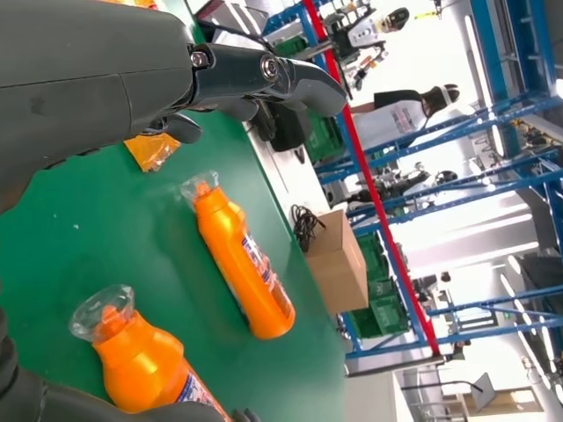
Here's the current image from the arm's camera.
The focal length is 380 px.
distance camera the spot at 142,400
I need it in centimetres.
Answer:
34 centimetres
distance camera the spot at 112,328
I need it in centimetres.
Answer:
34 centimetres
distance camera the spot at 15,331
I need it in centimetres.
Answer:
30 centimetres
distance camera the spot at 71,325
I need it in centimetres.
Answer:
34 centimetres
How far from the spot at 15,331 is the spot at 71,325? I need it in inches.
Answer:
2 inches
